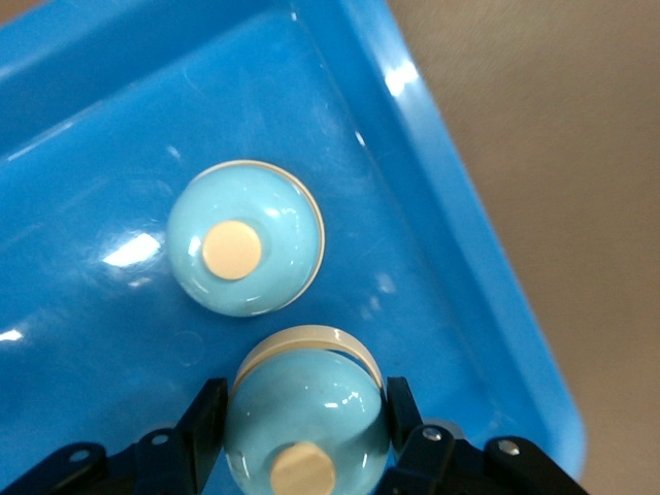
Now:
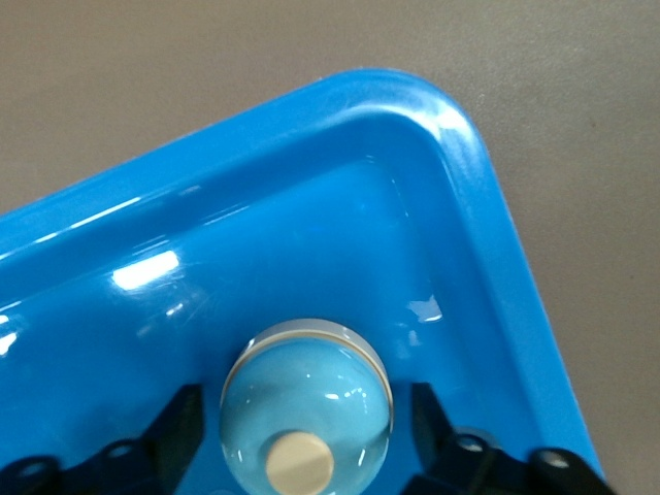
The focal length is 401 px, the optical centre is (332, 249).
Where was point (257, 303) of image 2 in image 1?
[195, 154]
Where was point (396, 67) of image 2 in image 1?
out of view
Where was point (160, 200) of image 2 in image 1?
[85, 36]
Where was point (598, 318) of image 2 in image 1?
[499, 139]
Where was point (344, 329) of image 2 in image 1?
[275, 167]
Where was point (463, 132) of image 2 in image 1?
out of view
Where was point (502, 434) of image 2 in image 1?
[426, 251]
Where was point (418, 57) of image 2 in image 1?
out of view
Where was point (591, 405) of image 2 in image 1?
[502, 220]
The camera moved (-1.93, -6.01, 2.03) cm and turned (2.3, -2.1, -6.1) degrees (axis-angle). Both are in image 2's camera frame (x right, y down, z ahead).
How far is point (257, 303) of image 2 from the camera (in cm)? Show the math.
Match in image 1: (195, 154)
Lens distortion: small
Without the rotation = (195, 154) rotated by (-2.3, 2.1, 6.1) degrees = (222, 159)
Shift in y = 159 - 303 = -144 px
Pixels from centre = 159 - 249 = -90 px
Depth = (focal length * move down - pixels from centre * move ahead) / shift = (401 * (-6.01) - (-90) * 2.03) / (-144) = (-2410.01 - (-182.7)) / (-144) = -2227.31 / (-144) = 15.5 cm
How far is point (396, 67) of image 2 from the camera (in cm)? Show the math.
Match in image 1: out of view, so can't triangulate
Estimated depth ~ 14.5 cm
